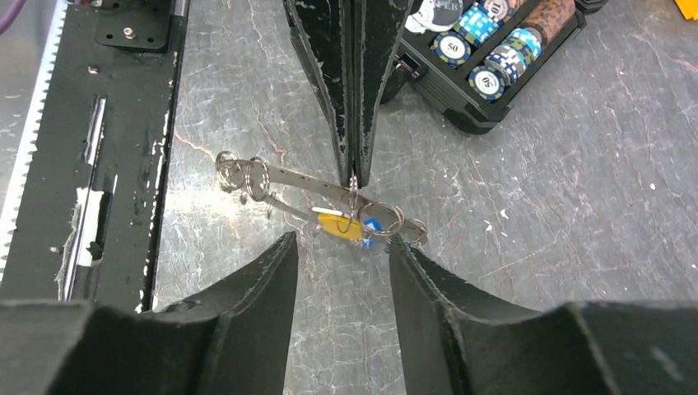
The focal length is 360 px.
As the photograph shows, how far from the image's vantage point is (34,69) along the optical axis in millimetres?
354

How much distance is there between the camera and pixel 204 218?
340mm

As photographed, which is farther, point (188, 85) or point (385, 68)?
point (188, 85)

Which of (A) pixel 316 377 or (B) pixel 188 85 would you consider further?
(B) pixel 188 85

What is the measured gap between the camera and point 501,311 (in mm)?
71

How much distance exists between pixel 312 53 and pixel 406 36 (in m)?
0.279

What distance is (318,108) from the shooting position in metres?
0.389

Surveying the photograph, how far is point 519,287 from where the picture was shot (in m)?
0.366

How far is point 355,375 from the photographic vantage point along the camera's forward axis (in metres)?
0.321

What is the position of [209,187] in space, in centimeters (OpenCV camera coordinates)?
(-13.5, -1.1, 34.9)

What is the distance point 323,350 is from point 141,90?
0.317m

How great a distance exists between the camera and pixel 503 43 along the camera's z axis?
374 millimetres

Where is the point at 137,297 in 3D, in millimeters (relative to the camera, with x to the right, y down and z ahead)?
(-186, 88, 313)

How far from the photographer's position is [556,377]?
0.038 m

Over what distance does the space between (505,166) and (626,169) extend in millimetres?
159

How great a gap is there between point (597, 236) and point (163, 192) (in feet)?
1.519

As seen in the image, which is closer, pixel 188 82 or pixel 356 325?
pixel 356 325

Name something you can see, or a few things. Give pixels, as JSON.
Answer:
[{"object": "tiny yellow-headed key", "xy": [336, 224]}, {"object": "thin silvery metal keyring", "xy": [402, 219]}]
